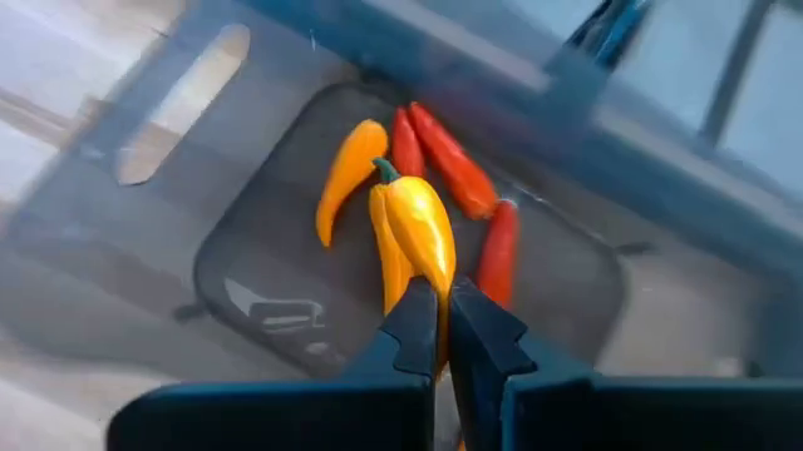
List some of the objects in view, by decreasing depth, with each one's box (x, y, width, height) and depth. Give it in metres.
- clear plastic bin: [0, 0, 803, 381]; 0.192 m
- red chili pepper: [409, 101, 88, 118]; 0.179 m
- red chili pepper: [391, 108, 34, 70]; 0.176 m
- red chili pepper: [477, 199, 42, 110]; 0.176 m

